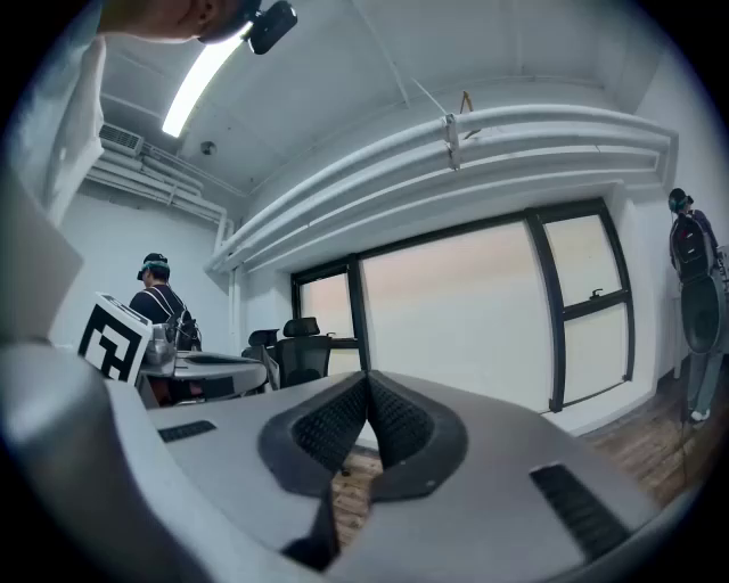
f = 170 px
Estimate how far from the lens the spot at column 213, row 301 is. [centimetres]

About 191.3 cm

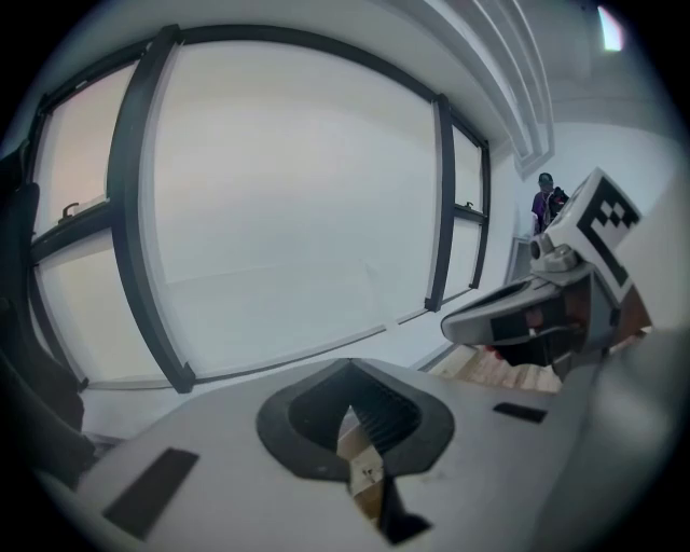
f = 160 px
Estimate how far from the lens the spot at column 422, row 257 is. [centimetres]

About 110.8 cm

